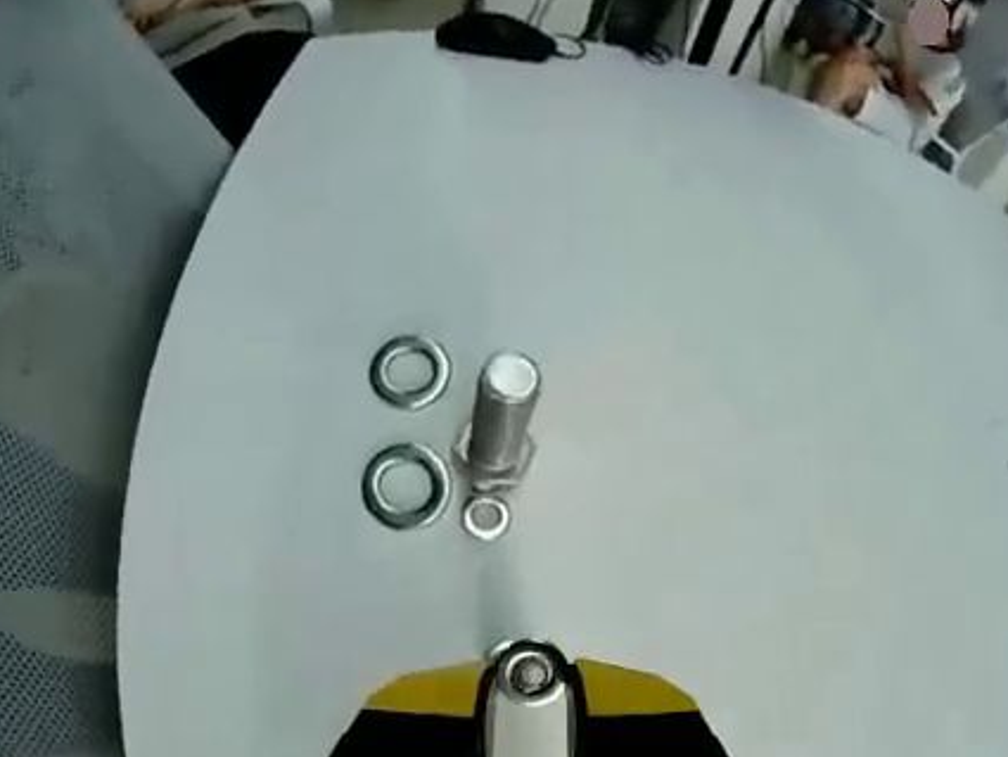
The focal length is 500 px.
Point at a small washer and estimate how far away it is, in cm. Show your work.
Location: (411, 345)
Edge pixels: (371, 372), (449, 372)
Span in the image = 449 − 371 = 78 px
Real span ≈ 3.5 cm
Distance from the camera = focal length × real span ÷ span in the image = 500 × 3.5 ÷ 78 = 22.4 cm
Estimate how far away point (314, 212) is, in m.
0.258
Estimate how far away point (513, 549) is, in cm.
19.7
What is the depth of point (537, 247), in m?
0.262
